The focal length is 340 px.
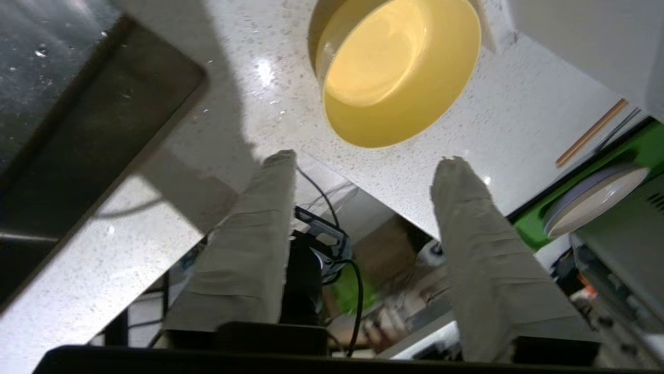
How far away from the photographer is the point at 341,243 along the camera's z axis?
0.479m

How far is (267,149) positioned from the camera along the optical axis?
299 millimetres

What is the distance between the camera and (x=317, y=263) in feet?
1.472

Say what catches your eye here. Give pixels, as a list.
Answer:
- white speckled stone counter [249,88]
- yellow round plastic bowl [397,72]

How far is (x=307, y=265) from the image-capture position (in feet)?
1.434
